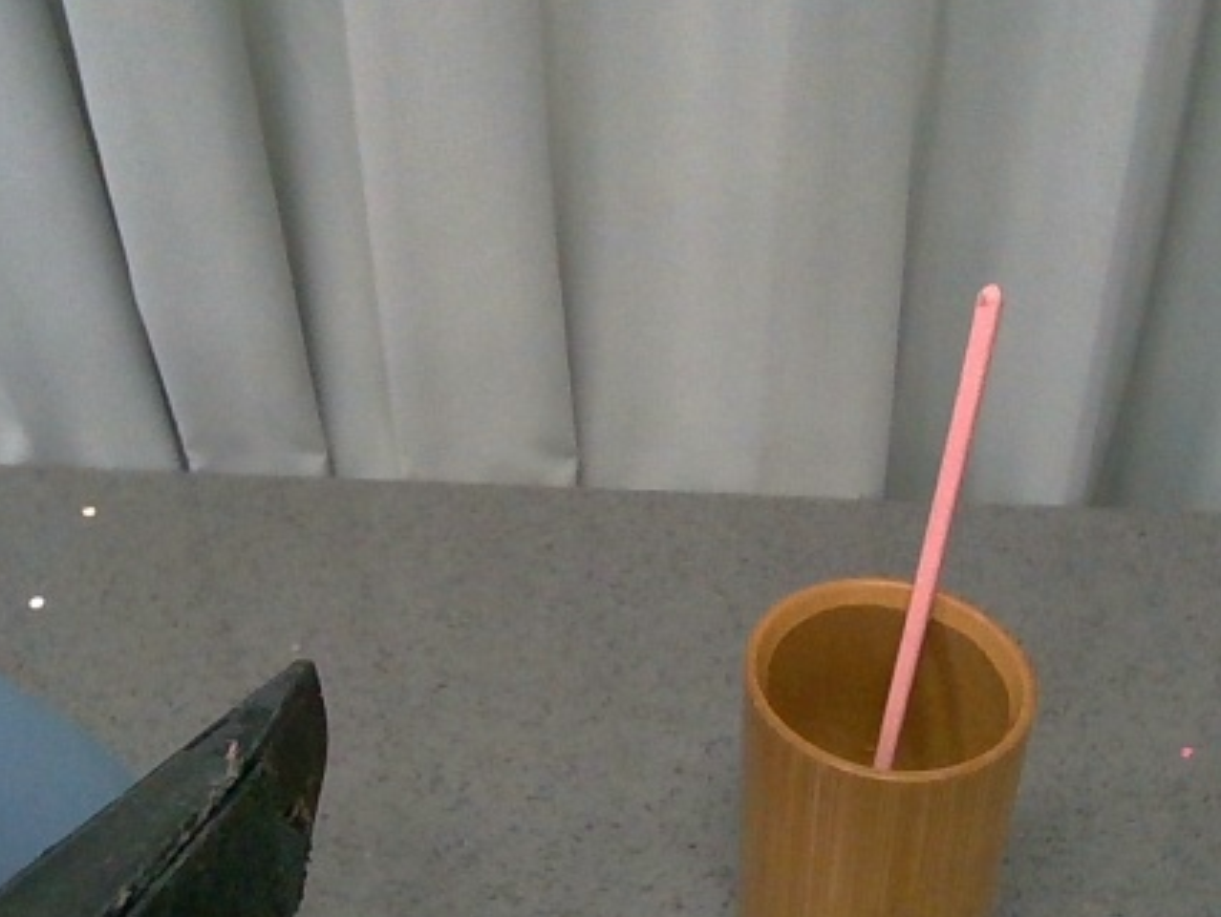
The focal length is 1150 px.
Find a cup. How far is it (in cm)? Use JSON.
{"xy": [869, 866], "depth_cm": 31.1}
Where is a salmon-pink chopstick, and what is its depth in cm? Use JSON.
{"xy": [984, 319], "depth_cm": 33.7}
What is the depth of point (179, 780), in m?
0.08
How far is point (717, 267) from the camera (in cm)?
57.1
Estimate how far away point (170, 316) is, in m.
0.58
